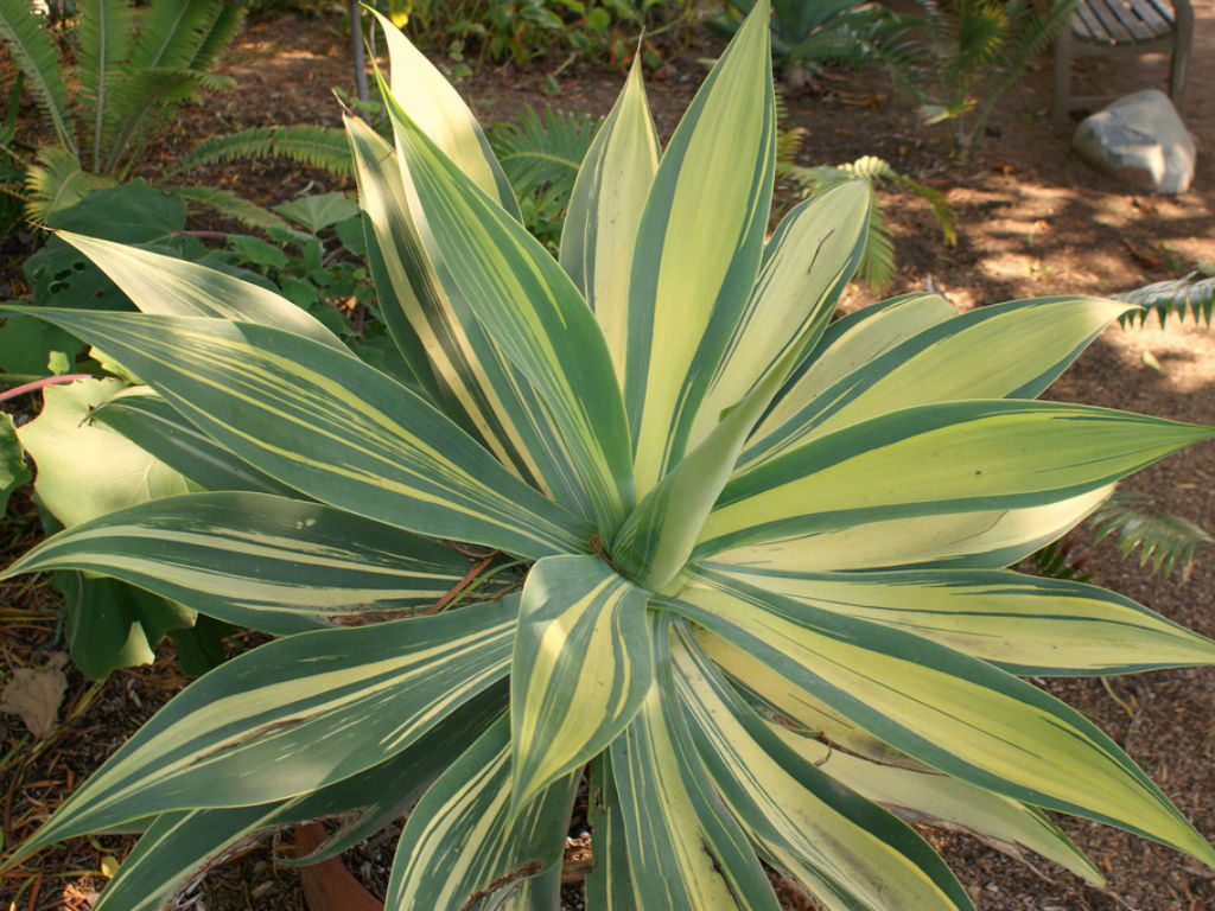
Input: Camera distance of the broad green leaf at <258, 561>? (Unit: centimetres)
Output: 109.1 cm.
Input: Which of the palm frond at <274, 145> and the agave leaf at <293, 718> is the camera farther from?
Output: The palm frond.
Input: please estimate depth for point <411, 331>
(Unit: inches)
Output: 47.3 in.
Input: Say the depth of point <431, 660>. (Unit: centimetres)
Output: 109.2 cm.
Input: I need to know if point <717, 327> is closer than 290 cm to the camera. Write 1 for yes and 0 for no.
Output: 1
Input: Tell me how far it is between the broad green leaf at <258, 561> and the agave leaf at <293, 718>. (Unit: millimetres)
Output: 138 mm.
